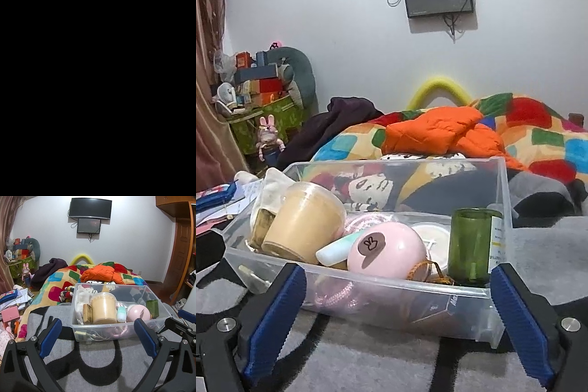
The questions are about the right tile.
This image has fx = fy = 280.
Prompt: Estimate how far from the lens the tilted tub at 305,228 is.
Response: It's 223 millimeters away.

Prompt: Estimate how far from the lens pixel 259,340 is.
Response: It's 65 millimeters away.

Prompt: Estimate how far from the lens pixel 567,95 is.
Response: It's 1430 millimeters away.

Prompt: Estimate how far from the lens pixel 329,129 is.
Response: It's 951 millimeters away.

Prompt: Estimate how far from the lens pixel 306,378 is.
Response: It's 176 millimeters away.

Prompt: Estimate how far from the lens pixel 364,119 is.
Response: It's 1028 millimeters away.

